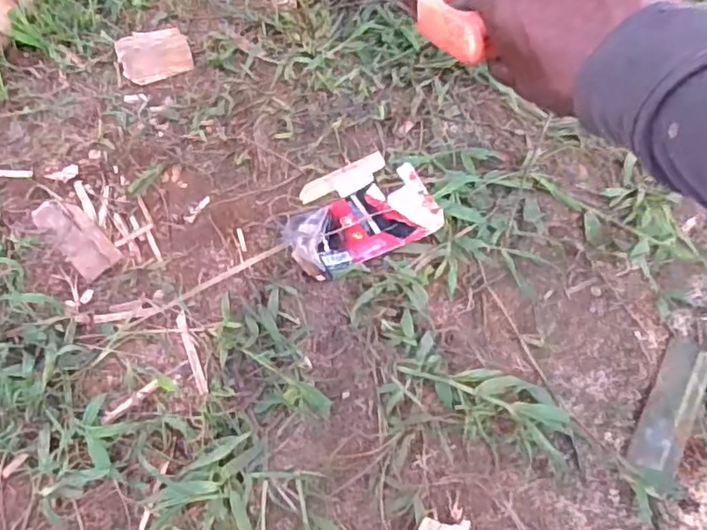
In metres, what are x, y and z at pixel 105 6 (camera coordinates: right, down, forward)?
(-0.317, -0.331, 0.753)

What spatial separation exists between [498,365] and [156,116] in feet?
1.440

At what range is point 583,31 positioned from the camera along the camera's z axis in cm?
35.7

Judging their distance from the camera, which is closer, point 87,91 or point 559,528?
point 559,528

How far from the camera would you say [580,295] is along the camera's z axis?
0.597 m

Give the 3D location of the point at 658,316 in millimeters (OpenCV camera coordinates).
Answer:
(260, 45, 596)

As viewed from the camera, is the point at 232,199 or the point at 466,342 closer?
the point at 466,342

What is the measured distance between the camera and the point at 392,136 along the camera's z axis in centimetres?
67.8

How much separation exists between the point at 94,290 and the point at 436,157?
36.9 centimetres

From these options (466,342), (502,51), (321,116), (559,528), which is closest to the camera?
(502,51)

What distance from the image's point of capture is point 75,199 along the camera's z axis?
0.608m

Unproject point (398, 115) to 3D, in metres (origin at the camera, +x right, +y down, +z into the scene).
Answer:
(0.045, -0.163, 0.692)

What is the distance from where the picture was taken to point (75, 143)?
0.640 m

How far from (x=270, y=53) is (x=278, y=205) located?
0.720 feet

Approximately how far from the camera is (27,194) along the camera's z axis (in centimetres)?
59.2

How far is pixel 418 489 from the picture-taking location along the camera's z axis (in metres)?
0.493

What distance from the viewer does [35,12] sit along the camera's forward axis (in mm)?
712

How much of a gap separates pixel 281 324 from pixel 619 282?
1.012ft

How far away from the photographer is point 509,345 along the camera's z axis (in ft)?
1.845

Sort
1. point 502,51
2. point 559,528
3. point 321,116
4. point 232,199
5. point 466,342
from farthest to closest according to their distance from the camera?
1. point 321,116
2. point 232,199
3. point 466,342
4. point 559,528
5. point 502,51

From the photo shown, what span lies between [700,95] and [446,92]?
0.433 metres

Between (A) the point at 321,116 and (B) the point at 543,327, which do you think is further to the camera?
(A) the point at 321,116

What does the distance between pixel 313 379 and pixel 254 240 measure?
5.99 inches
